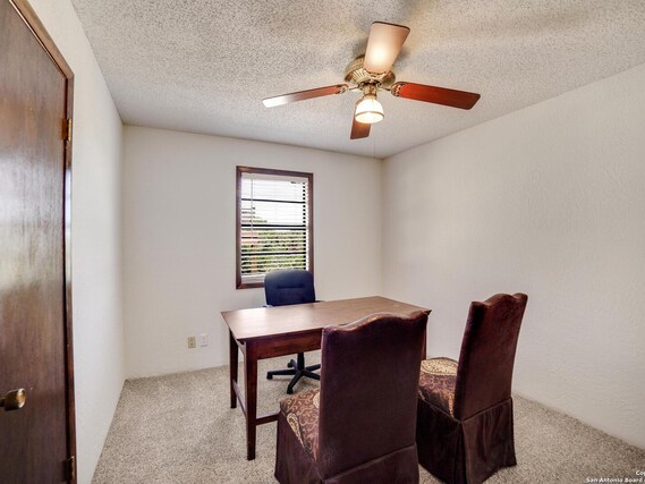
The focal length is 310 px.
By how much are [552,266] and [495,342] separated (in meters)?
1.24

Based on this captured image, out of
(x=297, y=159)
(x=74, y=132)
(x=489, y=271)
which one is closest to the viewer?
(x=74, y=132)

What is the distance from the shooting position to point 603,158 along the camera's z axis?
85.2 inches

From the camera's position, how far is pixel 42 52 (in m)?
1.13

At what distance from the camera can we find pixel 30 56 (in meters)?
1.02

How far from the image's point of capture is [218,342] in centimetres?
333

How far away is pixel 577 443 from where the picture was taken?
2.03 m

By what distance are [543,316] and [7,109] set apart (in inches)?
129

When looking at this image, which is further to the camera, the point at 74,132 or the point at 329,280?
the point at 329,280

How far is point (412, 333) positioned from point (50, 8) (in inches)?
78.5

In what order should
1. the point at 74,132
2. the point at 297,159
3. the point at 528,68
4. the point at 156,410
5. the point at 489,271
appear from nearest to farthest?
the point at 74,132 → the point at 528,68 → the point at 156,410 → the point at 489,271 → the point at 297,159

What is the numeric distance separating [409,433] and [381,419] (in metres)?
0.23

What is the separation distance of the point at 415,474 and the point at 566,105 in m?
2.70

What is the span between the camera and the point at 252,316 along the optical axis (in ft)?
7.67

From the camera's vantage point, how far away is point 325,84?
2244 mm

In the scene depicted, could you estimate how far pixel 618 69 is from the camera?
204cm

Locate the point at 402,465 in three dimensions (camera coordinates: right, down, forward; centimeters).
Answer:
(38, 105, 146)

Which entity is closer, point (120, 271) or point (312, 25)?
point (312, 25)

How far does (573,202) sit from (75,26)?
328cm

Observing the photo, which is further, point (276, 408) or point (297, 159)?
point (297, 159)

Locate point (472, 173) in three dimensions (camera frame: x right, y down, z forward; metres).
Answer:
(1.48, -0.68, 3.09)

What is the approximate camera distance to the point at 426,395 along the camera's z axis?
1.84 metres

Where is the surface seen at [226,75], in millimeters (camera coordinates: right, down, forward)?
(-656, -1133, 2106)
